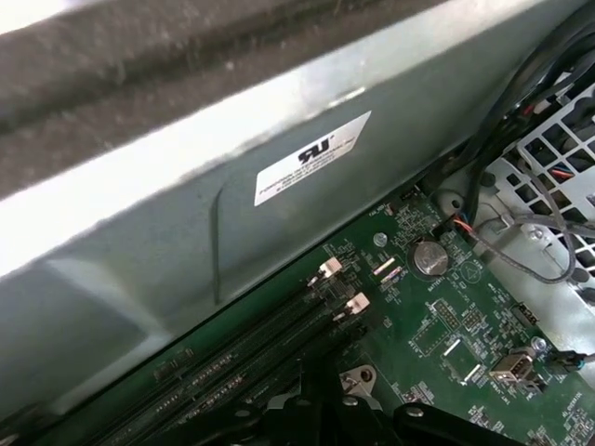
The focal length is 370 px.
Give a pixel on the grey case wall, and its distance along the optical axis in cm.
[140, 280], 8.3cm
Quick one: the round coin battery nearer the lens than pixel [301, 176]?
No
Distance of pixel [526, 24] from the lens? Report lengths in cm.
About 10.6cm
